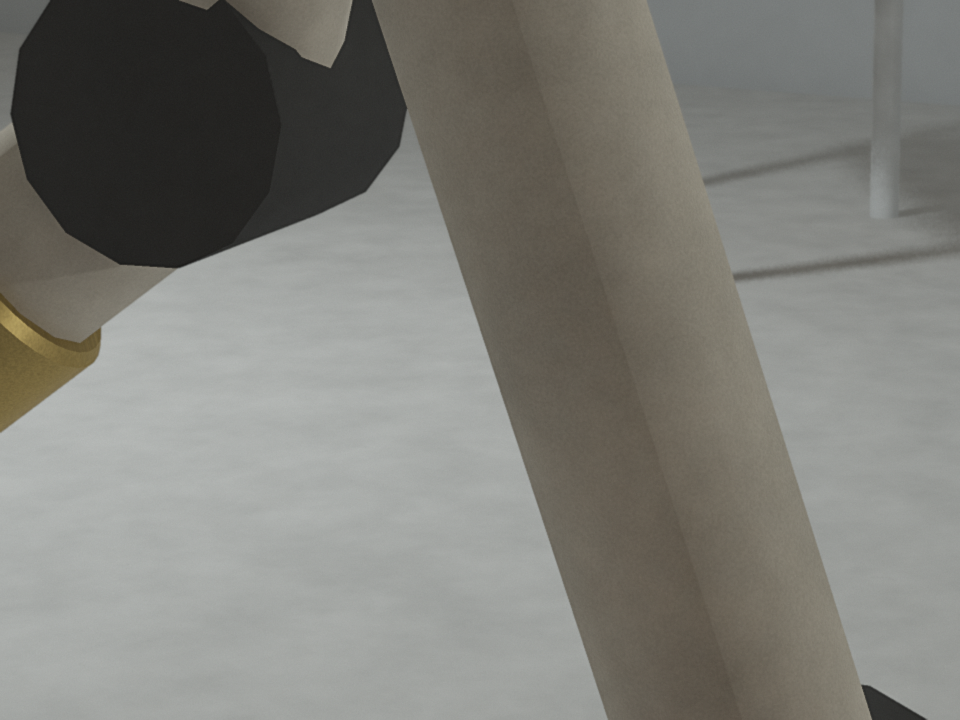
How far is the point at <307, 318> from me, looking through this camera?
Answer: 1760 millimeters.
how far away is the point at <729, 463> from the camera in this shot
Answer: 464 millimeters.
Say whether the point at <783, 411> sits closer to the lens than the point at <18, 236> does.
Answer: No.
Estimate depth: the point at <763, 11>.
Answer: 3243 millimeters.
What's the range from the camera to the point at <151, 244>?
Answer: 540 millimeters.
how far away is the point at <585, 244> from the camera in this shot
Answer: 455 millimeters.
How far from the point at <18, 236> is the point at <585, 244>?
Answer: 172 millimeters.
